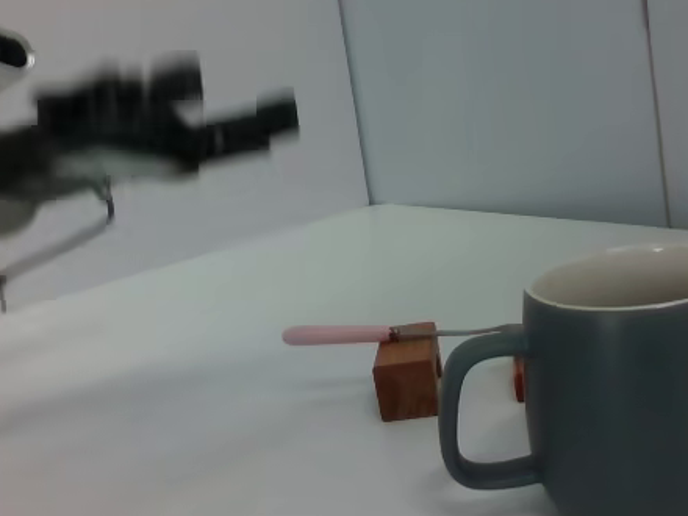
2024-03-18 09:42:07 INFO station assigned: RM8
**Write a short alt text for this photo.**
Grey mug and pink-handled utensil on table

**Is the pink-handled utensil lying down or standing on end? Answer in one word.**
Lying

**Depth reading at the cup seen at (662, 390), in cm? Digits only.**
30.9

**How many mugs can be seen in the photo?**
There is one mug.

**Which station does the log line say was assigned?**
The assigned station is RM8.

